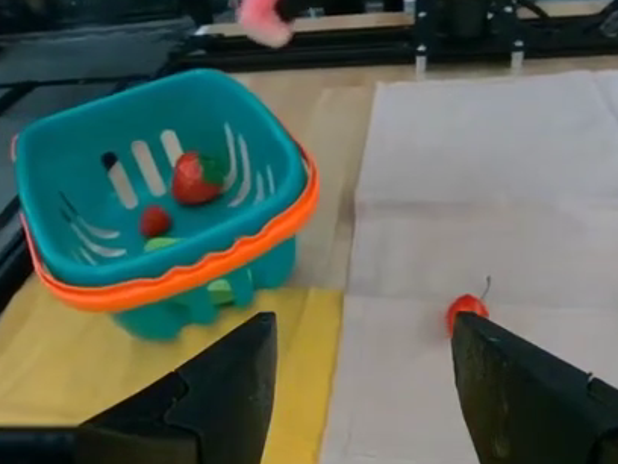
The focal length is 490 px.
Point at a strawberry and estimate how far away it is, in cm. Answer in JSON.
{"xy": [196, 176], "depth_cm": 40.0}
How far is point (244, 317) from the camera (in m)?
0.327
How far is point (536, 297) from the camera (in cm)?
31.1
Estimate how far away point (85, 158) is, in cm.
39.9
